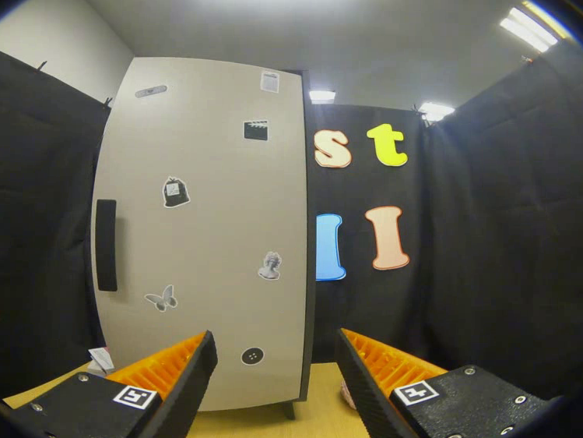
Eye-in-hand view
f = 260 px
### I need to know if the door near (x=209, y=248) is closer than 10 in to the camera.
No.

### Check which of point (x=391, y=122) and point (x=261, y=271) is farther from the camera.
Point (x=391, y=122).

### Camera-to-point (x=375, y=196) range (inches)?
42.2 in.

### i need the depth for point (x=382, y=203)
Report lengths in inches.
41.8 in.

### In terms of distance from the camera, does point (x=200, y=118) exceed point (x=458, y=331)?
No.

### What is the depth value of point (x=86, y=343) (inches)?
28.7 in.

